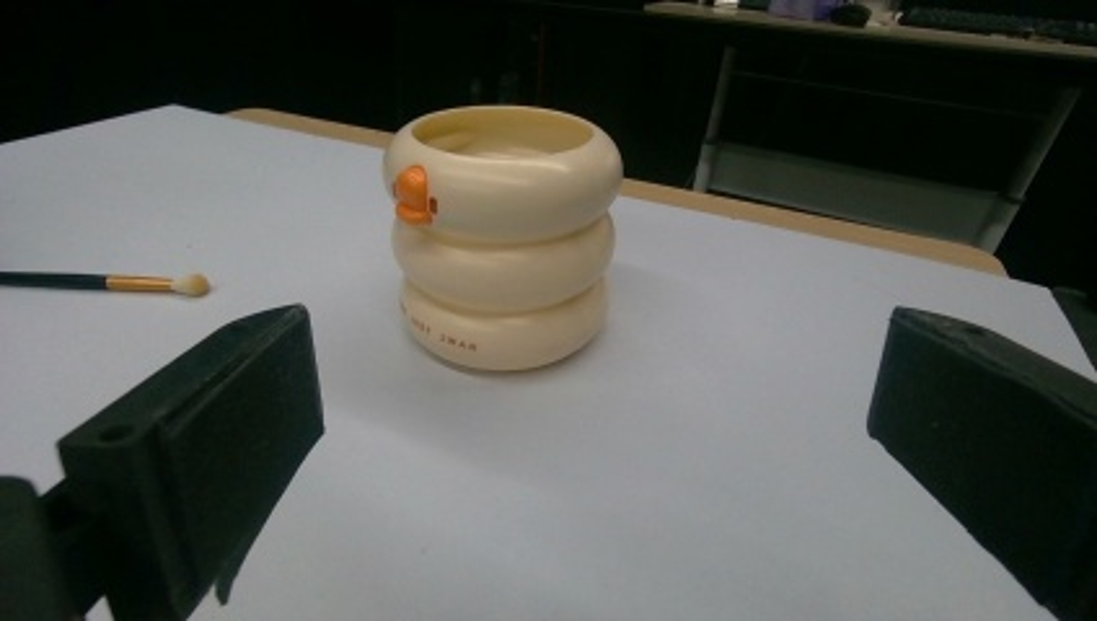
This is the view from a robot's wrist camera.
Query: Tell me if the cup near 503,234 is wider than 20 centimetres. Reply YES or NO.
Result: NO
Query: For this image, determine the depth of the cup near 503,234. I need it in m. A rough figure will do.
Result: About 0.21 metres from the camera.
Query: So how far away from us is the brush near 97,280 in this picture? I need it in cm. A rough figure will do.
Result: That's 30 centimetres.
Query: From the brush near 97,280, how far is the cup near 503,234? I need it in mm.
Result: I get 241 millimetres.
